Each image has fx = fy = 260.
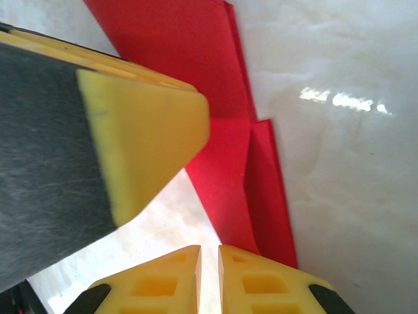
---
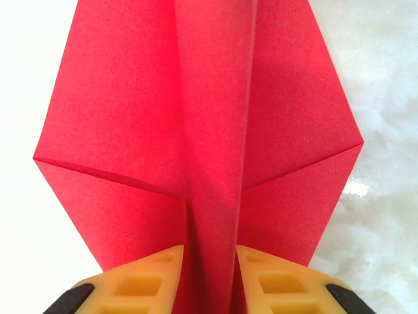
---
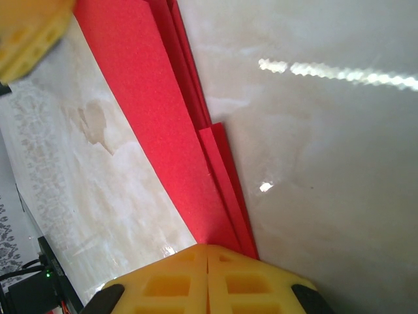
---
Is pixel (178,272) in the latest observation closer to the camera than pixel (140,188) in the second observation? yes
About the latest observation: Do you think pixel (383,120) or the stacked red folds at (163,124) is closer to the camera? pixel (383,120)
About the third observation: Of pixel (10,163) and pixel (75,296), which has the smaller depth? pixel (75,296)
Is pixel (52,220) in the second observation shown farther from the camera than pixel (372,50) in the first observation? yes
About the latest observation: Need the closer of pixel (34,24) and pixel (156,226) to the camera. pixel (34,24)
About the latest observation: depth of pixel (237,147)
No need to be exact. about 7 cm
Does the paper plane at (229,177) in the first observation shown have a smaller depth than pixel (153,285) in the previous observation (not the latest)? no
